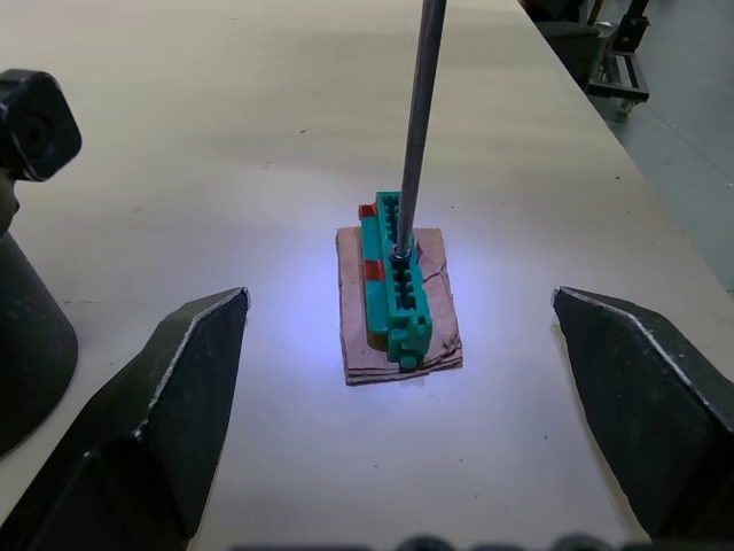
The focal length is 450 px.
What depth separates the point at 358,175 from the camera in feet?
0.50

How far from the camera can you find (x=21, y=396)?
0.273 feet

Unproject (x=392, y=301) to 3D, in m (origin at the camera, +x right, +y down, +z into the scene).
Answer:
(0.005, 0.006, 0.094)

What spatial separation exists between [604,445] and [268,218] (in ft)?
0.34

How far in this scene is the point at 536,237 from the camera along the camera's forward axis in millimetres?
131

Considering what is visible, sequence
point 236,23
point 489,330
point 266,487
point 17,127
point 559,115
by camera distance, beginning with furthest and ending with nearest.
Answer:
point 236,23
point 559,115
point 489,330
point 266,487
point 17,127

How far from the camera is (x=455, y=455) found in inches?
3.40

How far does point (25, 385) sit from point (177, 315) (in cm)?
3.4

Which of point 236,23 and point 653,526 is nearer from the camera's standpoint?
point 653,526

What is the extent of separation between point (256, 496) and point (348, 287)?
5.1 cm

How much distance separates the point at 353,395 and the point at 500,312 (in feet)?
0.14

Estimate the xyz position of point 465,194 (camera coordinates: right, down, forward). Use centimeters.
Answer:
(3.2, -2.5, 14.6)

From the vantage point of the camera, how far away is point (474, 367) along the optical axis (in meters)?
0.10

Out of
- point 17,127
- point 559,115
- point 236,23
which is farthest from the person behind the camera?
point 236,23

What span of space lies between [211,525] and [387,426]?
0.04 metres

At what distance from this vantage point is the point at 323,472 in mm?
84

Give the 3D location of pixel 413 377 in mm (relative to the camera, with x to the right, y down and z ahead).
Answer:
(10, 22, 98)

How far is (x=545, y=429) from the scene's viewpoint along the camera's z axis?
9.0cm

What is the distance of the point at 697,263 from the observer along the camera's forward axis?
4.84 inches

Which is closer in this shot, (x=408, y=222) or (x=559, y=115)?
(x=408, y=222)

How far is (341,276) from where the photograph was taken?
0.12 meters

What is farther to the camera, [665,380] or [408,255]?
[408,255]

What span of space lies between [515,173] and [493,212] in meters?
0.03
